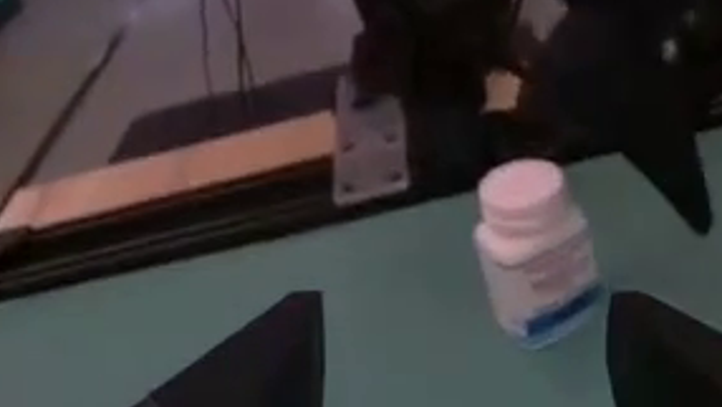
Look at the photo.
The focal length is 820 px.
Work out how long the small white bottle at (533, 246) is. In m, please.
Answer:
approximately 0.092 metres
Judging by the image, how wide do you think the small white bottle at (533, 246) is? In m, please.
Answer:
approximately 0.052 metres
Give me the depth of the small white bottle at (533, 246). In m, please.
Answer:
approximately 0.376 metres
